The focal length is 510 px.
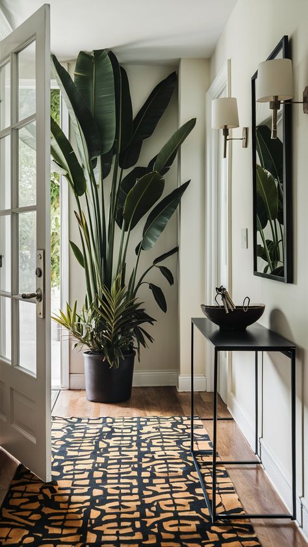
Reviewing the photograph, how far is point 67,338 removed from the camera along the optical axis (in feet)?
14.1

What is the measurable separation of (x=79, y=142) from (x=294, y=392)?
2.64 m

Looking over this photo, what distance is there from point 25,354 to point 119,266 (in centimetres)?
146

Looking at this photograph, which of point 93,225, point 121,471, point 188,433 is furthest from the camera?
point 93,225

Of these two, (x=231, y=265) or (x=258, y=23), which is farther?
(x=231, y=265)

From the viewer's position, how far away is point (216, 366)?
2127 millimetres

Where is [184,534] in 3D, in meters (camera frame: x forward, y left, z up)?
(2.07, -0.12, -1.05)

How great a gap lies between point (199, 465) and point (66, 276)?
6.81 ft

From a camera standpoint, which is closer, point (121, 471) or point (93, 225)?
point (121, 471)

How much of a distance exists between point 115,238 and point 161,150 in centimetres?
85

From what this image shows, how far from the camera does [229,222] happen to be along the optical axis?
3.46 m

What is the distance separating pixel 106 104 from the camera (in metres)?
3.76

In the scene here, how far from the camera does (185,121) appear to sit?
13.6 feet

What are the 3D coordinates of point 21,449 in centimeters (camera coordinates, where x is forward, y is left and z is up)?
(265, 69, -91)

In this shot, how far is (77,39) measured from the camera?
3805 mm

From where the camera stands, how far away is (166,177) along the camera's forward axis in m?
4.34

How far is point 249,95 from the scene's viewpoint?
296 centimetres

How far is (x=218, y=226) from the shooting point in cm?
407

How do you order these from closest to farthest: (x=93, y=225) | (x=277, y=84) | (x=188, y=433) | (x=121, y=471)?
(x=277, y=84)
(x=121, y=471)
(x=188, y=433)
(x=93, y=225)

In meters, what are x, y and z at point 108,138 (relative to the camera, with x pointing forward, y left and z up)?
(3.80, 0.34, 1.01)

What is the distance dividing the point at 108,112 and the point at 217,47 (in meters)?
0.97

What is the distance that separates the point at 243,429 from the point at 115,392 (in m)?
1.13

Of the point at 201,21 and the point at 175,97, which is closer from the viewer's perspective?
the point at 201,21
